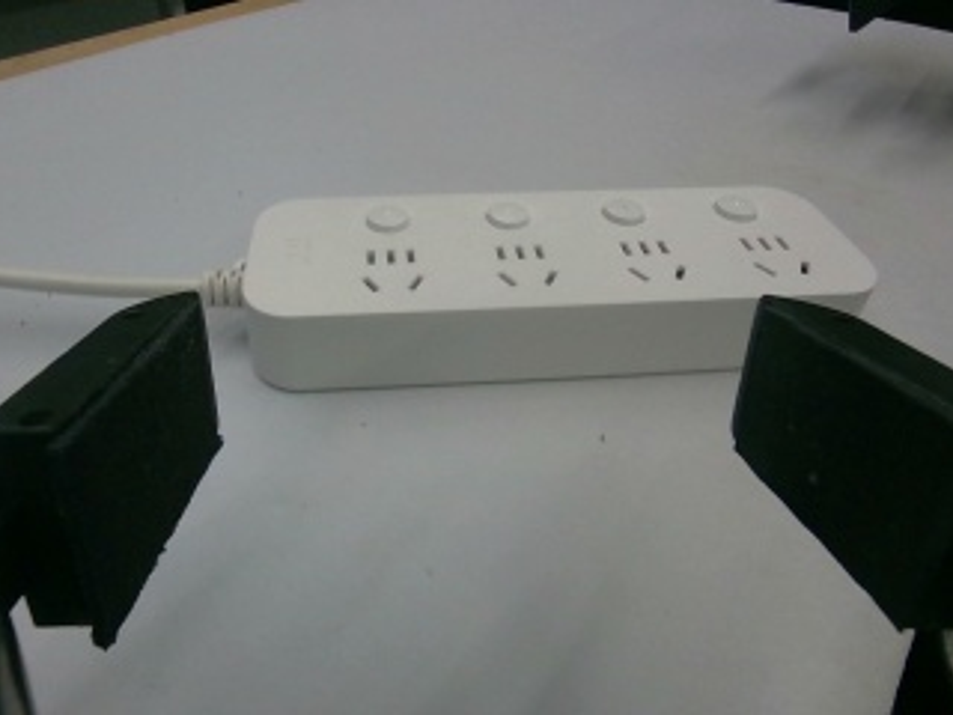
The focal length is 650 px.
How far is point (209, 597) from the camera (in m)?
0.16
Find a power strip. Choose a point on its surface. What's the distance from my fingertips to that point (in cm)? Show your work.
Where the fingertips would meet: pixel (486, 369), depth ≈ 11.2 cm
Power strip: pixel (567, 284), depth ≈ 20.0 cm
Forward = object depth − fingertip depth = 20.0 − 11.2 = 8.8 cm
Right of the fingertips ≈ 3.3 cm
Down from the fingertips ≈ -2.5 cm
Distance = √(forward² + right² + down²) = √(8.8² + 3.3² + (-2.5)²) = 9.7 cm
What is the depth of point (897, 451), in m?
0.07
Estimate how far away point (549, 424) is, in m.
0.20
